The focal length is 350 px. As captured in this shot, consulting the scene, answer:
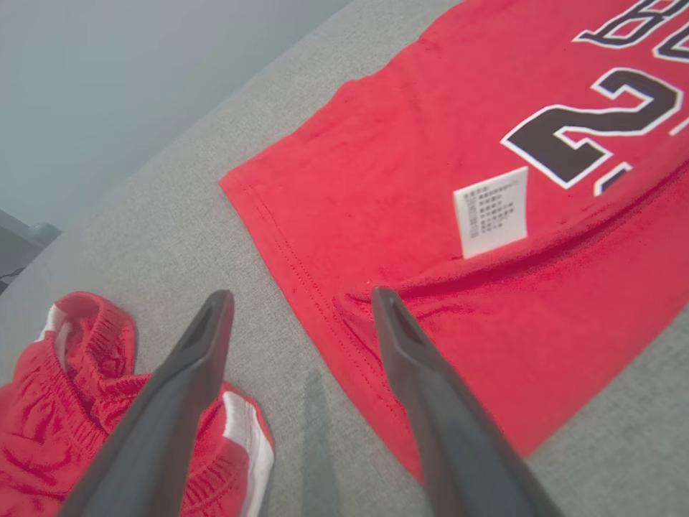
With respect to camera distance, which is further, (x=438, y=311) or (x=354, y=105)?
(x=354, y=105)

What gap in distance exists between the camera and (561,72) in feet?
0.713

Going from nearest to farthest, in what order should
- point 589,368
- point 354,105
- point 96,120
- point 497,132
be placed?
point 589,368, point 497,132, point 354,105, point 96,120

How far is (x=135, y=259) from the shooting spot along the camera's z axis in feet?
0.835

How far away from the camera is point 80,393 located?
7.39 inches

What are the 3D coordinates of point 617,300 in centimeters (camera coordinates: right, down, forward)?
(11.3, 1.7, 15.8)

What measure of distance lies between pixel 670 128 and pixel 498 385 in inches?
6.12

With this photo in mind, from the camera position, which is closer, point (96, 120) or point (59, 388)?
point (59, 388)

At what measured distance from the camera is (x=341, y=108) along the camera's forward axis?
10.30 inches

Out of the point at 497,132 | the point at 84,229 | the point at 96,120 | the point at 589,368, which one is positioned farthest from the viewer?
the point at 96,120

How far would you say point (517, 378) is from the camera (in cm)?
15.3

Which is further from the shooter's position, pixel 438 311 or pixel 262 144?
pixel 262 144

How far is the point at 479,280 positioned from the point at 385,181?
8.1cm

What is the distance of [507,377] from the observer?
153 millimetres

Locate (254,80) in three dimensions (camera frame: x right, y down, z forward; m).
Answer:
(-0.088, -0.174, 0.336)

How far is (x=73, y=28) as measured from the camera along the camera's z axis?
0.407 m

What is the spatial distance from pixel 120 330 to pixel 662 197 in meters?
0.291

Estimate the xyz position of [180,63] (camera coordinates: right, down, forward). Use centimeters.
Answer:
(-24.8, -29.6, 50.8)

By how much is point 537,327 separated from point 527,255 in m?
0.031

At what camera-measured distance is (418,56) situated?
0.857 feet

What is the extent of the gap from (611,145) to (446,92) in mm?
97

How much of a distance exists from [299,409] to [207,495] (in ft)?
0.172

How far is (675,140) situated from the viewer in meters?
0.178
